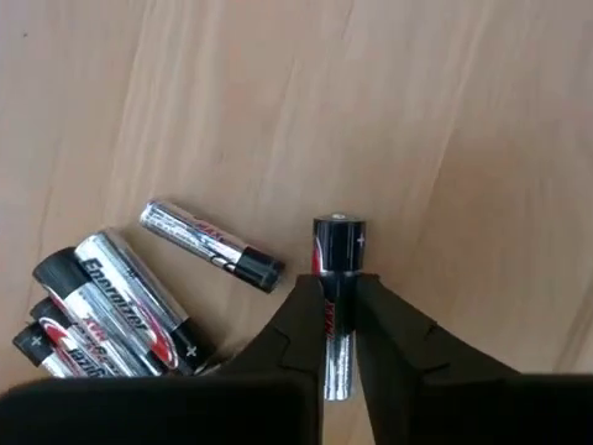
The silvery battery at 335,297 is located 1.4 centimeters from the end effector's fingertips.
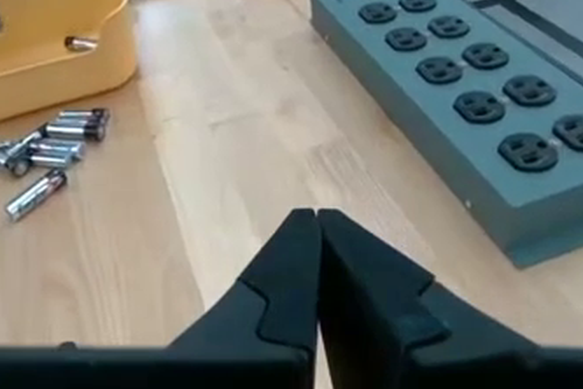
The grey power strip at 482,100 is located 30.2 centimeters from the end effector's fingertips.
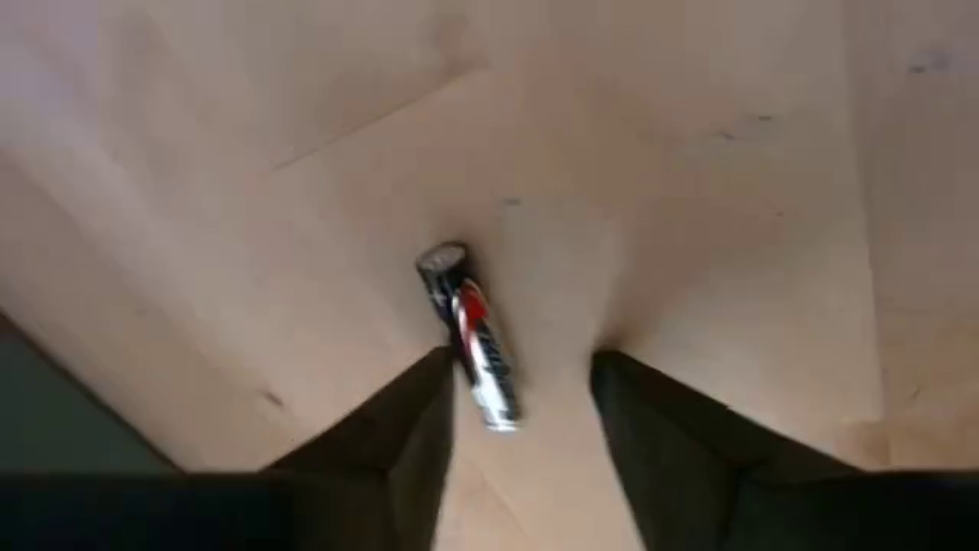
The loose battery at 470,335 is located 3.3 centimeters from the end effector's fingertips.
